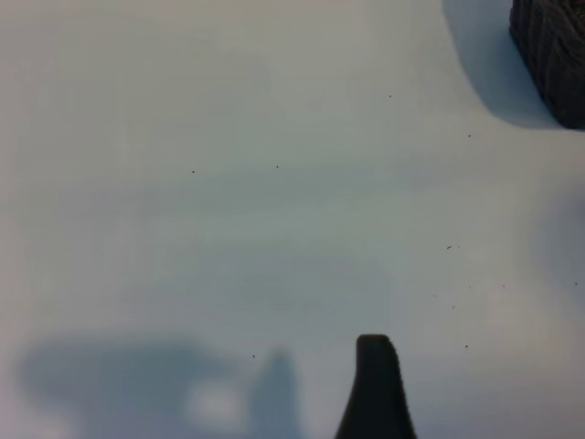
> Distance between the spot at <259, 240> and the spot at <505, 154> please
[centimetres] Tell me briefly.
Straight line: 20.9 cm.
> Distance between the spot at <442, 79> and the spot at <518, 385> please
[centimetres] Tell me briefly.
Straight line: 25.3 cm.
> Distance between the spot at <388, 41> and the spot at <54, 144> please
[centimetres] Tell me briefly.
Straight line: 30.0 cm.
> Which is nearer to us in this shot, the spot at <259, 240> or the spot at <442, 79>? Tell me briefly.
It looks like the spot at <259, 240> is nearer.
